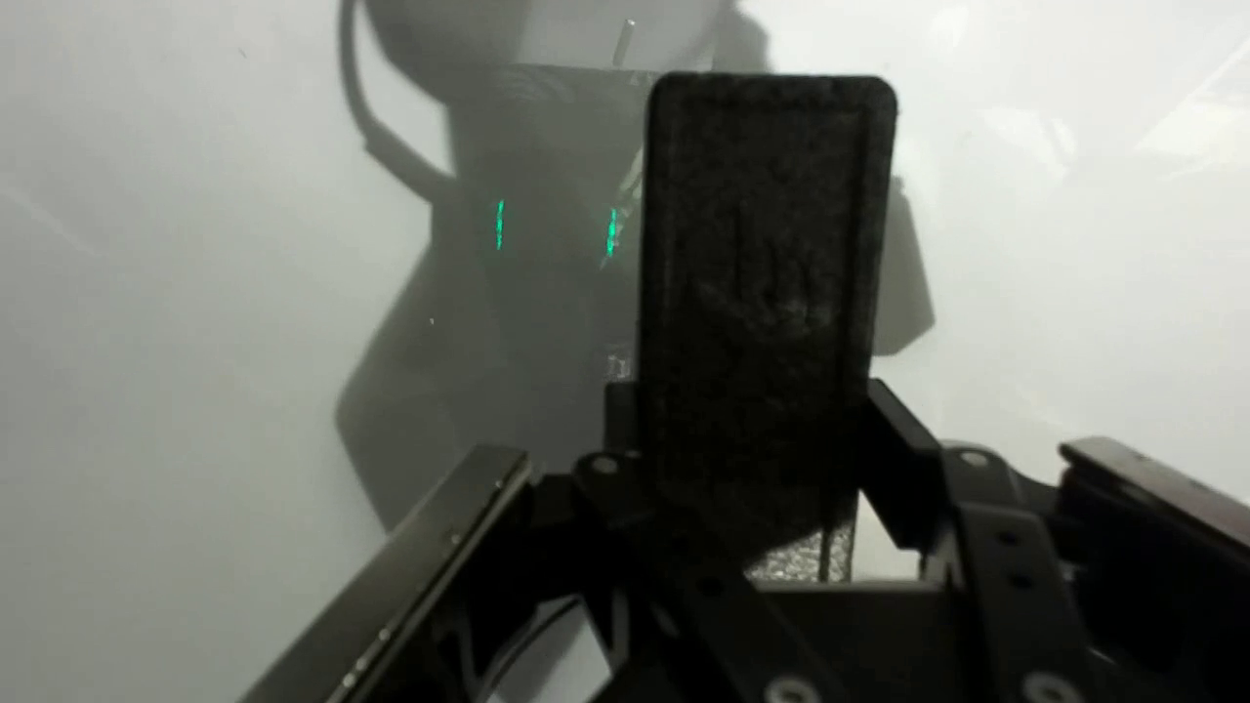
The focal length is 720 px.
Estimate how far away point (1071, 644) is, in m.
0.076
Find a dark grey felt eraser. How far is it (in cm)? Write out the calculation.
Location: (770, 144)
Endpoints: (641, 305), (873, 323)
Size in pixels = √((873 - 641)² + (323 - 305)²) = 233 px
Physical size ≈ 4.9 cm
Distance = focal length × physical size / size in pixels = 720 × 4.9 / 233 = 15.1 cm
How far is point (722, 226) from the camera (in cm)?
14.9
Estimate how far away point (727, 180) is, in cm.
14.7
